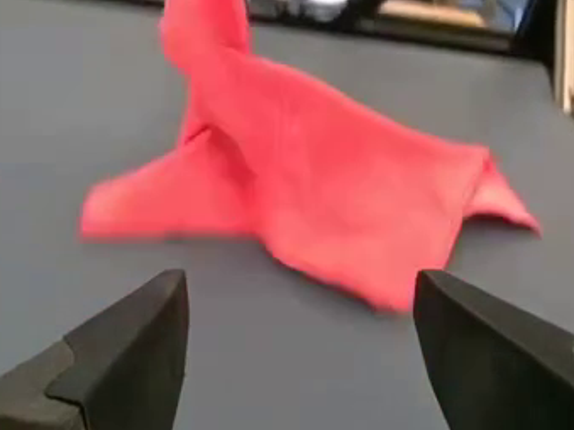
Input: Find the depth of the surface at column 31, row 175. (in cm) Round it.
Output: 33 centimeters
Input: Please estimate how far the surface at column 31, row 175 lies from the surface at column 298, row 156. (in cm) Round it.
Output: 17 centimeters
Input: What's the distance to the surface at column 451, row 268 from the camera position (cm)? Round it.
Output: 34 centimeters
